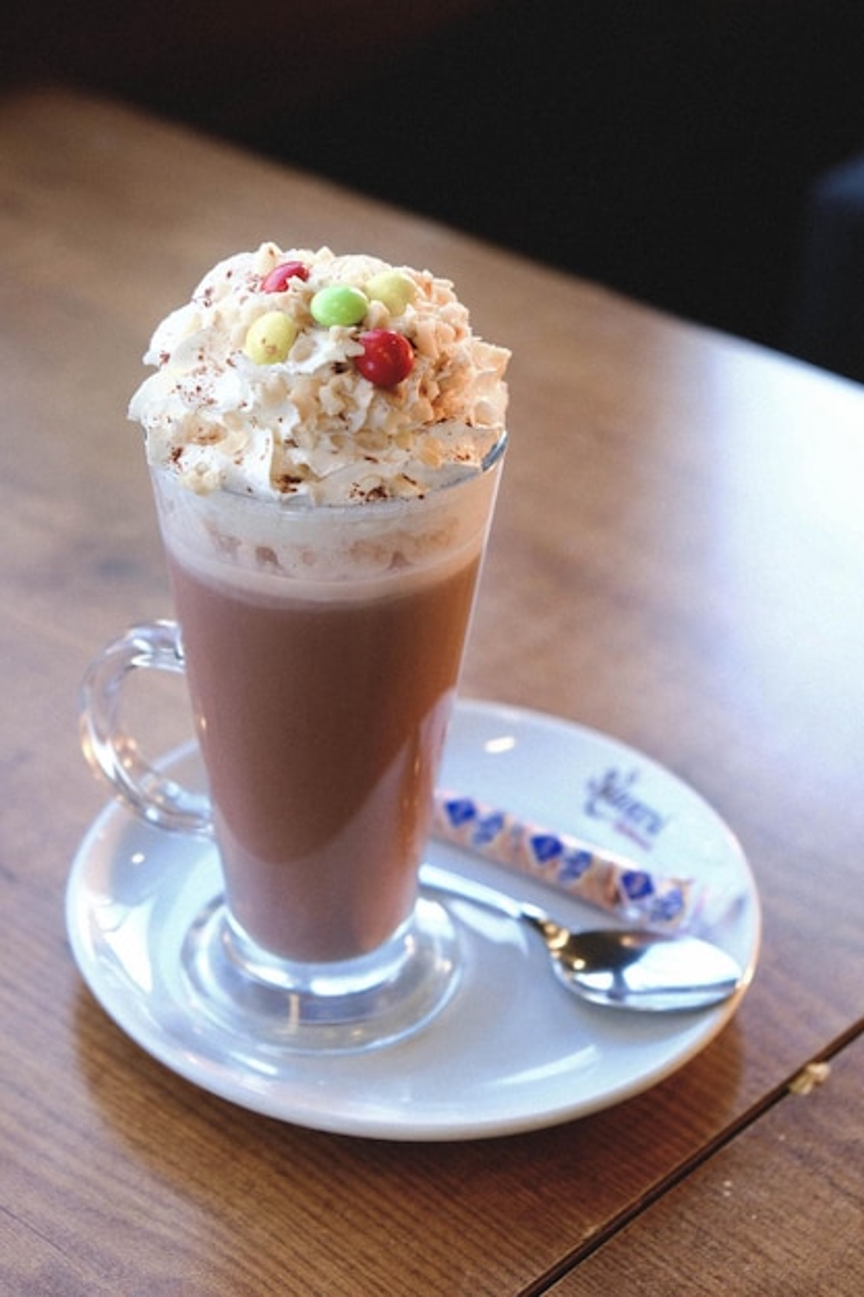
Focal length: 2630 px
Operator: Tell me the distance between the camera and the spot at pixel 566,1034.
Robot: The distance between the lens and the spot at pixel 566,1034 is 24.8 inches.
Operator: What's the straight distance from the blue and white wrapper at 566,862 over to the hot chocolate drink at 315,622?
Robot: The hot chocolate drink at 315,622 lies at a distance from the blue and white wrapper at 566,862 of about 4.7 inches.
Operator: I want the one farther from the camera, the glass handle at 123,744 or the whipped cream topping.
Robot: Comparing how far the glass handle at 123,744 and the whipped cream topping are from the camera, the farther is the glass handle.
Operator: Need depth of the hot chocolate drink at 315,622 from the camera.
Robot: From the viewpoint of this photo, the hot chocolate drink at 315,622 is 23.4 inches away.
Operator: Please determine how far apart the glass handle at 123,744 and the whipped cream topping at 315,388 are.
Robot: A string stretched from the glass handle at 123,744 to the whipped cream topping at 315,388 would measure 5.2 inches.
